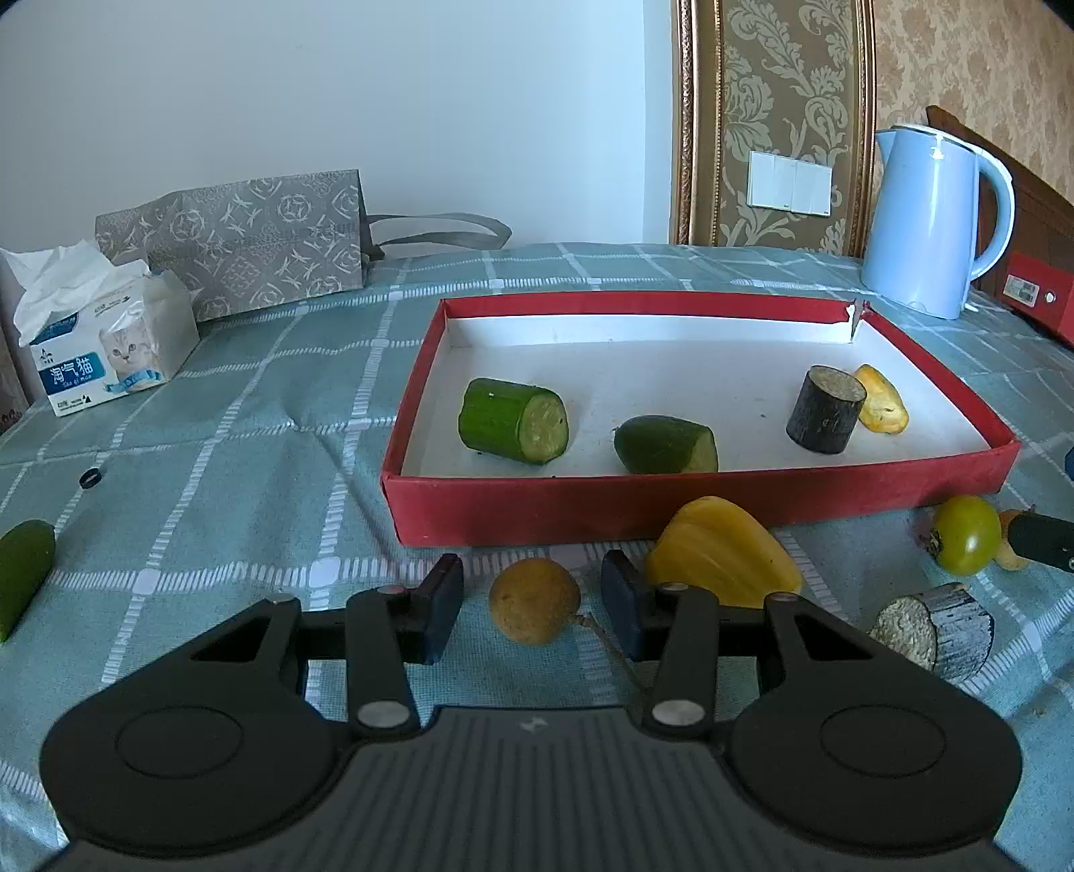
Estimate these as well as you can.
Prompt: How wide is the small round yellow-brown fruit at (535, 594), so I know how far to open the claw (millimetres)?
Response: 27mm

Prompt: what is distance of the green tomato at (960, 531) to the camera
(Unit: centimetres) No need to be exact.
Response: 14cm

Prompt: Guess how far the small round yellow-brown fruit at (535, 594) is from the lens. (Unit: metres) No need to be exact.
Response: 0.14m

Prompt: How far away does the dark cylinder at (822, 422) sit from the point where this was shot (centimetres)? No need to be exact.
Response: 22cm

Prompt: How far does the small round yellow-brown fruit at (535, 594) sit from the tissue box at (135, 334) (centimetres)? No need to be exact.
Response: 35cm

